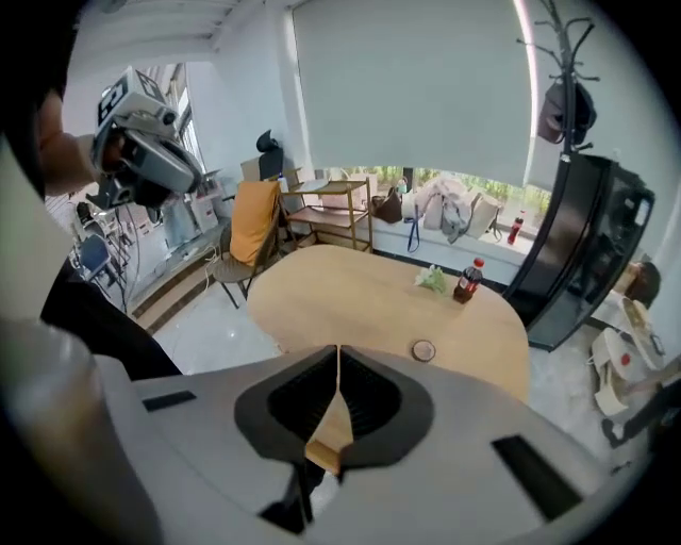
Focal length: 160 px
**Question:** Which object has the greater depth, the spot at x=261, y=202 or the spot at x=255, y=151?
**Answer:** spot at x=255, y=151

**Question:** Estimate how far the spot at x=261, y=202 lies from the spot at x=358, y=309 in the physical scene. (Unit: centimeters) A rough figure will do.
**Answer:** 74

**Question:** What's the straight distance from the spot at x=368, y=203 over to the spot at x=449, y=243 in centimeters? A rough figure will do.
**Answer:** 59

**Question:** Tell me the distance from the viewpoint to the spot at x=368, y=203. (Unit: centimeters) A rough figure will do.
**Answer:** 105

**Question:** At what distance from the camera does the spot at x=358, y=309 appear in centimeters? A rough figure will do.
**Answer:** 49

**Question:** How far is the spot at x=225, y=287 from me, looking through this camera in centimeters? A rough figure will do.
**Answer:** 101

**Question:** Where along the depth axis is the spot at x=449, y=243, counting from the camera in centimeters? A rough figure will do.
**Answer:** 89

**Question:** So how far is the spot at x=225, y=287 from the spot at x=294, y=241 in centimeters? A rough figure will do.
**Answer:** 77

